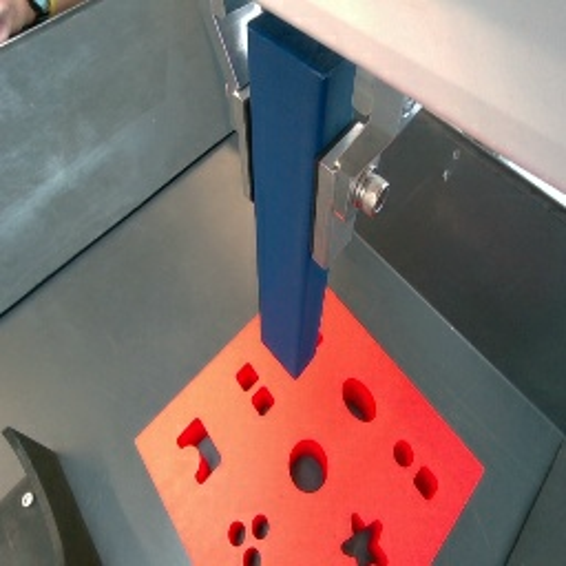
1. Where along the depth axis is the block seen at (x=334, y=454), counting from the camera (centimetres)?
31.4
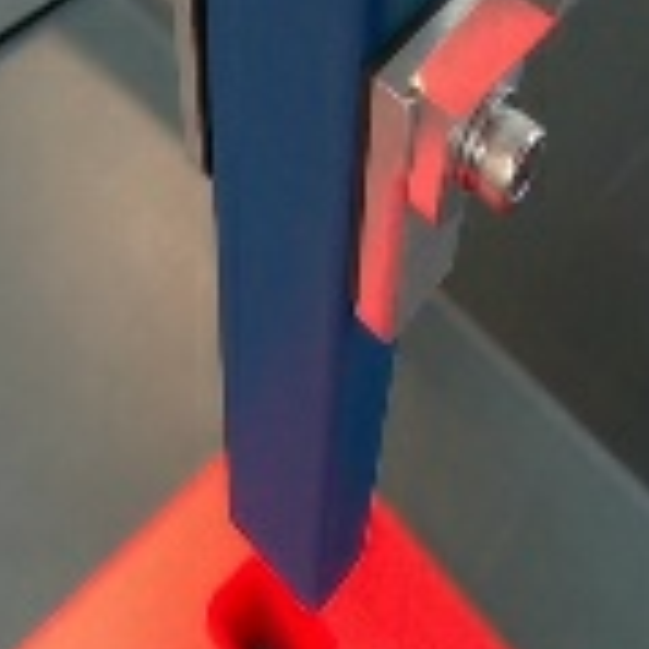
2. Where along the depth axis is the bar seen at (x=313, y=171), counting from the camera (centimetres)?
13.1
